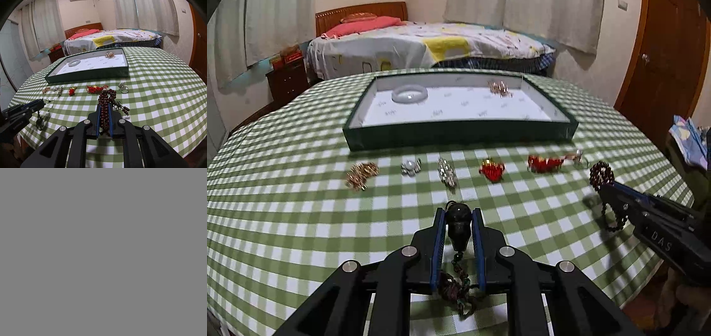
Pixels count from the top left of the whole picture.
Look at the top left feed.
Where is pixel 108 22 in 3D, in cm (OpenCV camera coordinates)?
(12.7, -215.1, 201.9)

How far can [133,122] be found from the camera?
0.124 m

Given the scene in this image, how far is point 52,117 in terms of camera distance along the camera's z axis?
6.17 inches

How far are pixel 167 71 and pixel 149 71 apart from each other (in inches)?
3.13

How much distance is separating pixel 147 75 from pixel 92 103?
0.181 metres

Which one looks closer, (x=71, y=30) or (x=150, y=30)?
(x=150, y=30)

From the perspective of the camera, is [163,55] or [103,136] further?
[163,55]

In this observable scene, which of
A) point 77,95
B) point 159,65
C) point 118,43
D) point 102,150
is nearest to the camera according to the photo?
point 102,150

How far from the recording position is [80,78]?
0.249 metres

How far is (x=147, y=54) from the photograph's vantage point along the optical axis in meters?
0.343

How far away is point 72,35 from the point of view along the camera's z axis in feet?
6.610

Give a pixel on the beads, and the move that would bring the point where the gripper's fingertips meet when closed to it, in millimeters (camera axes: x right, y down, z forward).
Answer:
[105,103], offset (0, -11, -14)

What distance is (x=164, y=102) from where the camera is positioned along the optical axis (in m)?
0.137

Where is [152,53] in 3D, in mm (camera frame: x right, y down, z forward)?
(261, -177, 347)

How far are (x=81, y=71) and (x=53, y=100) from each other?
12.3 centimetres

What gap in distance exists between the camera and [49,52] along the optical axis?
174.5cm

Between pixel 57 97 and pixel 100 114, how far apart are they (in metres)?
0.179

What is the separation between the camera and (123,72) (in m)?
0.217
